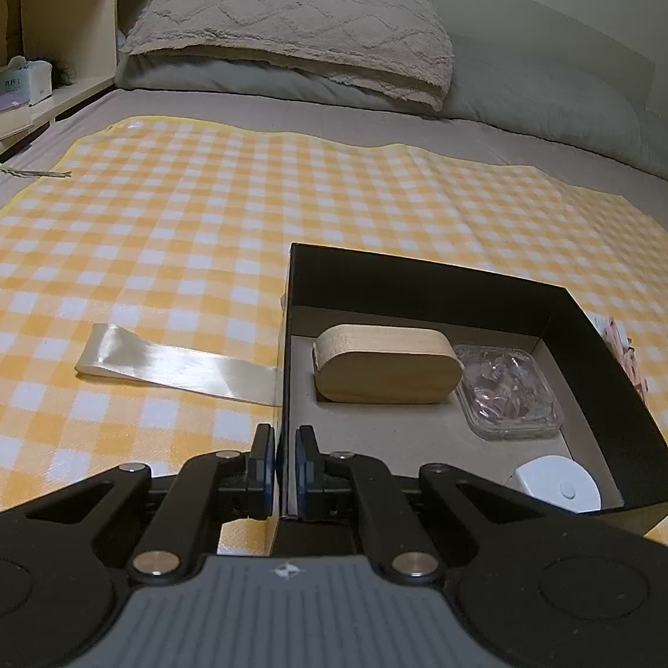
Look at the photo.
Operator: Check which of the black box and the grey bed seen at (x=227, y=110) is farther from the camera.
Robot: The farther one is the grey bed.
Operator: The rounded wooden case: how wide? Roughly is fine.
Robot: Around 4 cm across.
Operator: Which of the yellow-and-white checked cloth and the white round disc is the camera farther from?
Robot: The yellow-and-white checked cloth is the farther one.
